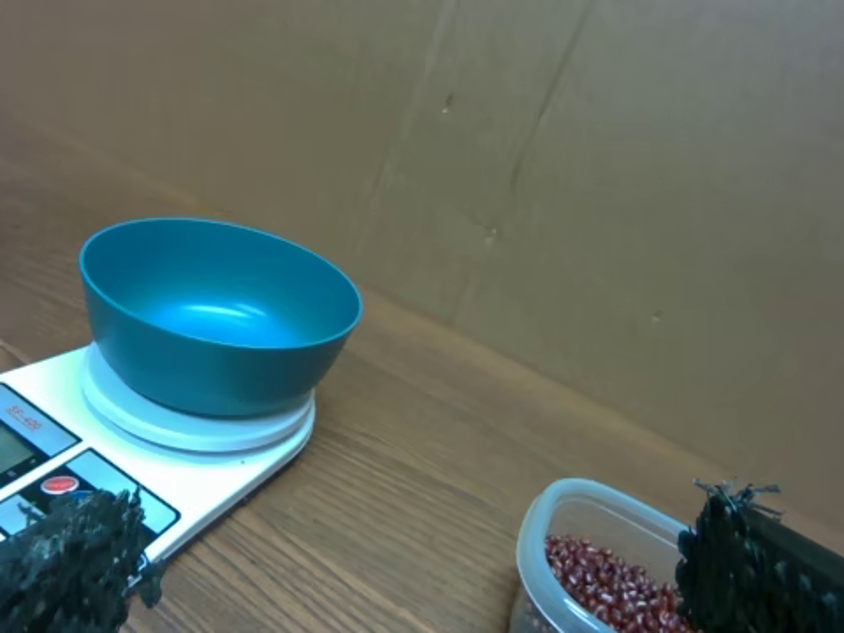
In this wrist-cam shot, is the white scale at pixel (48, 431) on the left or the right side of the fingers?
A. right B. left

B

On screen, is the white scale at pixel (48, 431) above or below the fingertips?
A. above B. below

A

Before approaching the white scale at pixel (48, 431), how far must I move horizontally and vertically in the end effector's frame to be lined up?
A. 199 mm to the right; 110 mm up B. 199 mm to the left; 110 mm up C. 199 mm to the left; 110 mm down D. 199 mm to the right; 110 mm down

C

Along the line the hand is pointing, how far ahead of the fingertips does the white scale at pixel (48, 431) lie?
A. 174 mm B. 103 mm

A

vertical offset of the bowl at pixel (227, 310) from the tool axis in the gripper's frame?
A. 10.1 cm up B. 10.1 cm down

B

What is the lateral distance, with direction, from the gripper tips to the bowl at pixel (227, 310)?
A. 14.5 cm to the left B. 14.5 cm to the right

A

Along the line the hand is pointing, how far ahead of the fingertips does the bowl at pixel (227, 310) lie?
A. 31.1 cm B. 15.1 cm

A

